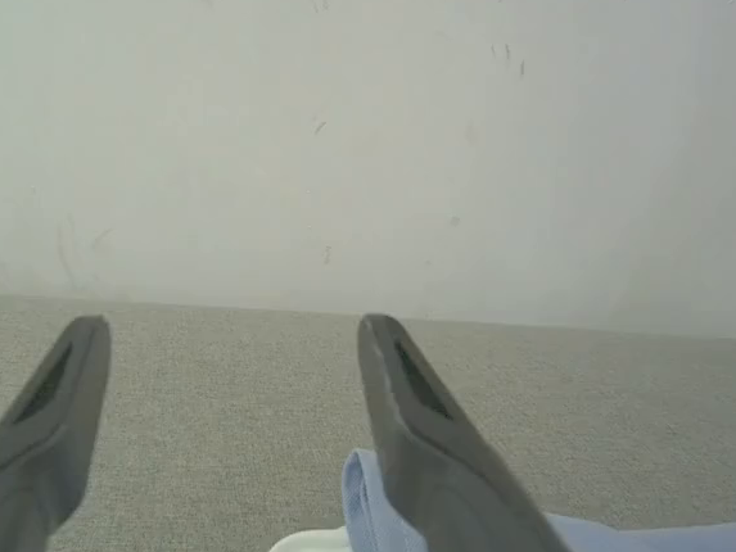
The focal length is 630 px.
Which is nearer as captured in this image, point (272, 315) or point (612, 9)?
point (272, 315)

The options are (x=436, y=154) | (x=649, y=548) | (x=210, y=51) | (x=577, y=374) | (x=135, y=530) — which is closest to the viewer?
(x=135, y=530)

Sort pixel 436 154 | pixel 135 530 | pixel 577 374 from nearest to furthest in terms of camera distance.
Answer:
1. pixel 135 530
2. pixel 577 374
3. pixel 436 154

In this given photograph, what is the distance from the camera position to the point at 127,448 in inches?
11.81

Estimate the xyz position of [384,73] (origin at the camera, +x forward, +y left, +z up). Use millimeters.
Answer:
(570, -14, 181)

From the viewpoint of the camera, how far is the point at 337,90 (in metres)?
0.567

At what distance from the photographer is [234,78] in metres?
0.540

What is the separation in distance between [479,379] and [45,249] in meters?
0.421

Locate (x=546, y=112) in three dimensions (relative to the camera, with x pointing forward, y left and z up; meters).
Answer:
(0.627, -0.165, 0.155)

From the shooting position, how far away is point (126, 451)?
0.978ft

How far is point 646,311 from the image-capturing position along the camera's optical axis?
2.556 feet

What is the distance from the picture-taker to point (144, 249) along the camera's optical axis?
59.9 cm

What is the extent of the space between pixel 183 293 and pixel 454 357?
0.313m

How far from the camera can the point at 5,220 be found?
55.0 centimetres

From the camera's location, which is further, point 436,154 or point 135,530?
point 436,154

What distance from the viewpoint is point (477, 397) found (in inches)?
15.52

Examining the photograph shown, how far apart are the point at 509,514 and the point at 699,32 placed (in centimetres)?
67.2

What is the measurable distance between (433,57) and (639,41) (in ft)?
0.632

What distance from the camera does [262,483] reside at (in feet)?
0.970

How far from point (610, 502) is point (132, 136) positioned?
45.3 centimetres

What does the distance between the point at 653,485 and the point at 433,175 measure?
360 millimetres

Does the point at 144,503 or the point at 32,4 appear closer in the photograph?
the point at 144,503

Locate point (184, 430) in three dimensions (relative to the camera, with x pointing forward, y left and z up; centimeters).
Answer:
(32.0, 9.5, -8.0)
